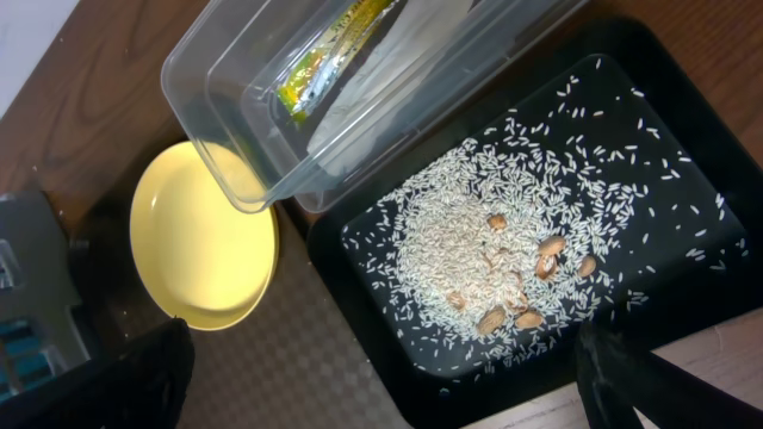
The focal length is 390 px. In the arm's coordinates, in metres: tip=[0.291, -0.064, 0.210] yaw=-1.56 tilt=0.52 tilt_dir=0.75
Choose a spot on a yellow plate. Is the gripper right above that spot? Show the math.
Yellow plate: at (205, 244)
Spot straight below the gripper: (480, 244)
Offset right in the image ≈ -0.273 m
Offset up in the image ≈ -0.016 m
Image right, in the arm's axes = (cos(yaw), sin(yaw)) = (cos(-1.56), sin(-1.56)) = (0.011, -1.000)
Image up, in the arm's axes = (-sin(yaw), cos(yaw)) = (1.000, 0.011)
Move = offset right · image right + offset up · image up = -0.273 · (0.011, -1.000) + (-0.016) · (1.000, 0.011) = (-0.019, 0.273) m
Target = tip + move = (0.291, -0.064) + (-0.019, 0.273) = (0.272, 0.209) m
Distance to move = √((-0.019)² + 0.273²) = 0.274 m
Lined up (within 0.02 m)? 0.274 ≥ 0.02, so no
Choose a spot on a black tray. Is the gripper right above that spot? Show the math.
Black tray: at (680, 311)
Spot straight below the gripper: (480, 244)
Offset right in the image ≈ 0.129 m
Offset up in the image ≈ -0.036 m
Image right, in the arm's axes = (cos(yaw), sin(yaw)) = (cos(-1.56), sin(-1.56)) = (0.011, -1.000)
Image up, in the arm's axes = (-sin(yaw), cos(yaw)) = (1.000, 0.011)
Move = offset right · image right + offset up · image up = 0.129 · (0.011, -1.000) + (-0.036) · (1.000, 0.011) = (-0.035, -0.129) m
Target = tip + move = (0.291, -0.064) + (-0.035, -0.129) = (0.256, -0.193) m
Distance to move = √((-0.035)² + (-0.129)²) = 0.134 m
Lined up (within 0.02 m)? 0.134 ≥ 0.02, so no
